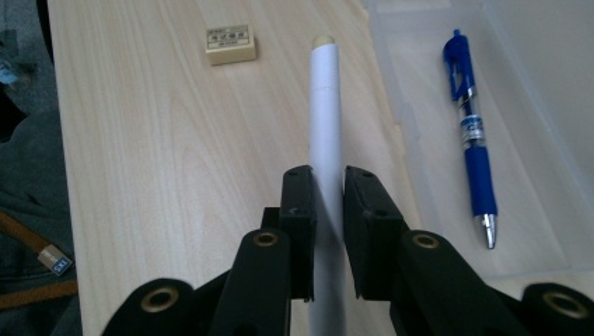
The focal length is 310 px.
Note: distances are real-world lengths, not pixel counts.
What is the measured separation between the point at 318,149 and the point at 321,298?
0.042 meters

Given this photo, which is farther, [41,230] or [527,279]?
[41,230]

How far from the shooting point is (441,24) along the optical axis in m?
0.223

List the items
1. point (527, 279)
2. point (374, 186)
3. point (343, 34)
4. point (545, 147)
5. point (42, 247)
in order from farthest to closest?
point (42, 247) → point (343, 34) → point (545, 147) → point (527, 279) → point (374, 186)

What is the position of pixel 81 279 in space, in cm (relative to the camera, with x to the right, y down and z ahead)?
(-10.7, 5.6, 15.0)

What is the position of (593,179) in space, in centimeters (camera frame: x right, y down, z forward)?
(16.8, 0.7, 17.1)

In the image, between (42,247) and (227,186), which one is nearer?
(227,186)

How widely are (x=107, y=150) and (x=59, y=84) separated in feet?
0.221

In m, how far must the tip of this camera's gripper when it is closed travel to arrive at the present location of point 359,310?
0.070

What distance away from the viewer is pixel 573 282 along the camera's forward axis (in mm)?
149

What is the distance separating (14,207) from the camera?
254 mm

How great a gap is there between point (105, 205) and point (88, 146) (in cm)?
4.2

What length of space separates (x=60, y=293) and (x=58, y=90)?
0.465ft

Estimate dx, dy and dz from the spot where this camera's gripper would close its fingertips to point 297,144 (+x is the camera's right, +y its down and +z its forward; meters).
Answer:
(-0.008, -0.020, 0.069)

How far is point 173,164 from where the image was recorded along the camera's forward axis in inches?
6.95

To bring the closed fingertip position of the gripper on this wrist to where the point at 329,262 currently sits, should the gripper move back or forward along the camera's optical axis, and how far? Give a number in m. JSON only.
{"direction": "back", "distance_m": 0.029}

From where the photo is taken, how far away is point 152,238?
0.521 feet

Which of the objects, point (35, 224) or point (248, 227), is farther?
point (35, 224)

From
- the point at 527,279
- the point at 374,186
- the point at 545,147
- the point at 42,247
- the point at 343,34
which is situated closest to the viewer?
the point at 374,186

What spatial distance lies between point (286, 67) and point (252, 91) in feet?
0.096

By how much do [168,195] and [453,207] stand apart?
156mm

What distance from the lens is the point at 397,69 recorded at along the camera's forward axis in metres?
0.205

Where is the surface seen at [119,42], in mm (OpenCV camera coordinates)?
(-127, -90, 217)

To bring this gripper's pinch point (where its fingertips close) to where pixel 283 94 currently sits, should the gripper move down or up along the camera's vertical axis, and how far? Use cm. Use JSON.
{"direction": "up", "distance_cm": 5.4}

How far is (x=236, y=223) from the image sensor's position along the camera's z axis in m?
0.162

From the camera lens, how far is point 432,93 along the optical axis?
0.197 meters

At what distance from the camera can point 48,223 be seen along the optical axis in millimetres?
245
